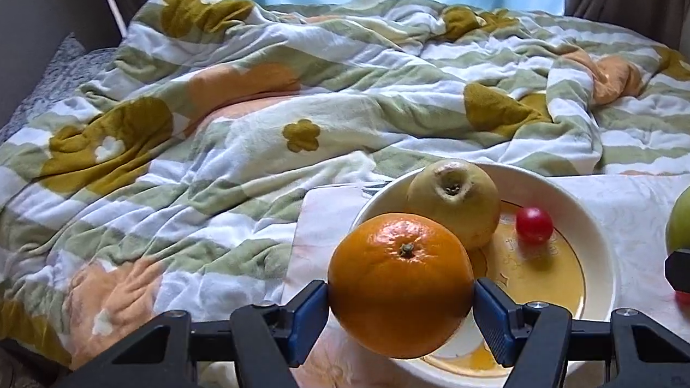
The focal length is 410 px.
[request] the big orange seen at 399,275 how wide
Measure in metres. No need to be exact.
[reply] That'd be about 0.05 metres.
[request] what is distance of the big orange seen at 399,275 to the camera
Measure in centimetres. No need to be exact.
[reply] I'd say 13 centimetres.
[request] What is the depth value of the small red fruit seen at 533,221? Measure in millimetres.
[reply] 303 millimetres from the camera.
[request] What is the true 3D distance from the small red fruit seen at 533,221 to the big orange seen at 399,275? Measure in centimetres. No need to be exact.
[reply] My estimate is 20 centimetres.
